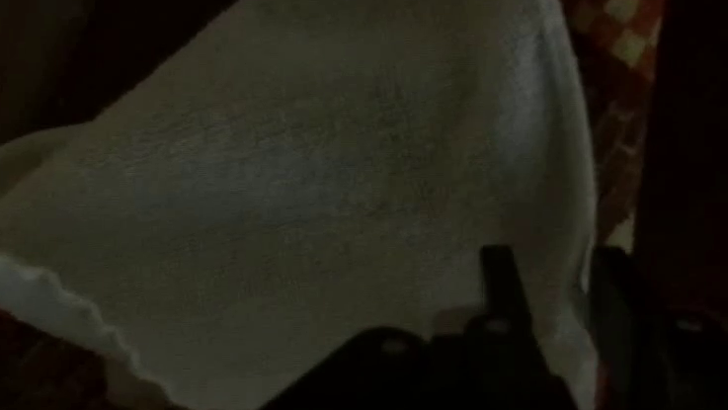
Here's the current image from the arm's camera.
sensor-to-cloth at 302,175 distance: 20.2 centimetres
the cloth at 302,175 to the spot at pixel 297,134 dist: 1.2 centimetres
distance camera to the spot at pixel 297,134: 19.8 centimetres
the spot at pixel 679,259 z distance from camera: 18.7 centimetres
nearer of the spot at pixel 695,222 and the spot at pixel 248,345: The spot at pixel 695,222
